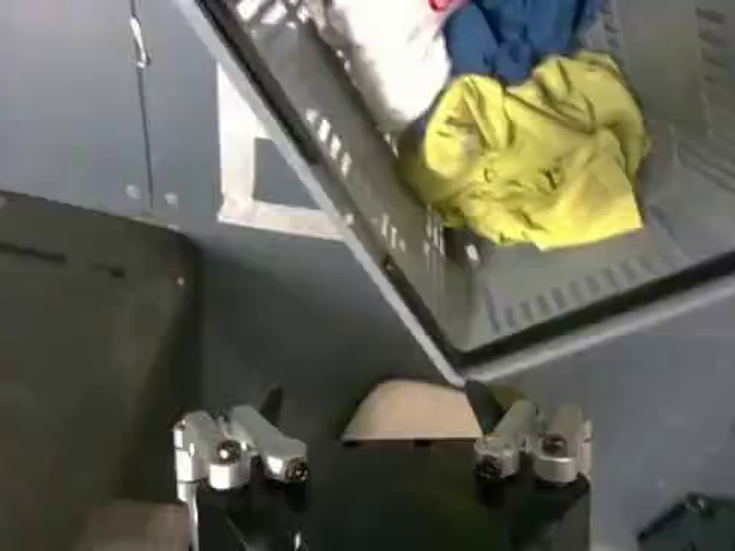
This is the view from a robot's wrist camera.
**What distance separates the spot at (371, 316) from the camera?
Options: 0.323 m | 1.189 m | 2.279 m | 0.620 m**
0.620 m

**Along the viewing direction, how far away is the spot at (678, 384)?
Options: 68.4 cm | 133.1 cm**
68.4 cm

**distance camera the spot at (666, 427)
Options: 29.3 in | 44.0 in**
29.3 in

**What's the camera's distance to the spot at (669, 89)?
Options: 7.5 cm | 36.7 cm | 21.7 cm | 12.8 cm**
36.7 cm

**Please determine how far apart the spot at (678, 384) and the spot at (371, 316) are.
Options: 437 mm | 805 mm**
437 mm

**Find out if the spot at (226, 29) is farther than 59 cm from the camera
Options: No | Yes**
No

